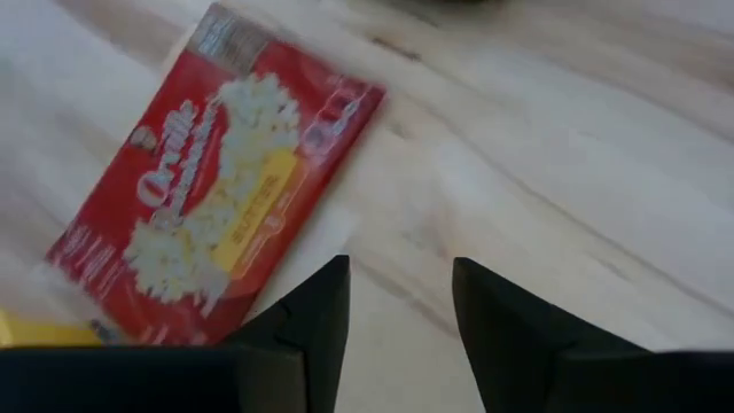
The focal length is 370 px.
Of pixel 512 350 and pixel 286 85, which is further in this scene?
pixel 286 85

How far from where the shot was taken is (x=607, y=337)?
6.2cm

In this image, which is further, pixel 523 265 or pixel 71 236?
pixel 71 236

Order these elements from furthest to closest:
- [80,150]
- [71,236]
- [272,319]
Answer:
[80,150] > [71,236] > [272,319]

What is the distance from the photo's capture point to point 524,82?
0.173 meters

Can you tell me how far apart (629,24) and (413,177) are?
12.0 cm

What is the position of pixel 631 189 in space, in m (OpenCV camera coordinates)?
(0.113, -0.008, 0.158)

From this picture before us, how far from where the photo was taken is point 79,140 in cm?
21.5

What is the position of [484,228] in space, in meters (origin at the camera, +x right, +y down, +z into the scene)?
(0.053, 0.010, 0.167)

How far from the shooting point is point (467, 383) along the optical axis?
0.158 meters

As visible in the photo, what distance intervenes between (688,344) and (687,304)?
0.016 metres

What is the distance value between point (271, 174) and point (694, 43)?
0.198 metres

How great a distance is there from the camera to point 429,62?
18.3 centimetres

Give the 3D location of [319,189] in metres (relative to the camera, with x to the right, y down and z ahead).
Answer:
(-0.022, -0.008, 0.172)

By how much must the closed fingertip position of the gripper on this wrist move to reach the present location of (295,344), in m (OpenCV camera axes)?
(-0.022, 0.003, -0.051)

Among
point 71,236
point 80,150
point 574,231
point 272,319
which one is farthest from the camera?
point 80,150

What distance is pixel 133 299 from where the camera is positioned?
0.576 ft

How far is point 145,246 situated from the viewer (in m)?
0.181

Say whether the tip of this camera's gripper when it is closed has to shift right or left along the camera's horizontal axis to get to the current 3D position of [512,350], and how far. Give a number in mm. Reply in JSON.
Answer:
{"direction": "right", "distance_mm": 17}

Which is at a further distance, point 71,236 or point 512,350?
point 71,236

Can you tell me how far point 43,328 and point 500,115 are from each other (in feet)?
0.753

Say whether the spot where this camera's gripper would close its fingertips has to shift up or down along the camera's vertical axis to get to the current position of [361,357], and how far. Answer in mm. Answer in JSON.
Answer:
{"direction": "down", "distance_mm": 49}

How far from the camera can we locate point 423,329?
6.49 inches

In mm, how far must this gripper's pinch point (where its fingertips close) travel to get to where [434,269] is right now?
63

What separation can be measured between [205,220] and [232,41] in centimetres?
9.0

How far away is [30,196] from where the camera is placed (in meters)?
0.216

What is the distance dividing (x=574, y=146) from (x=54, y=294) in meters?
0.278
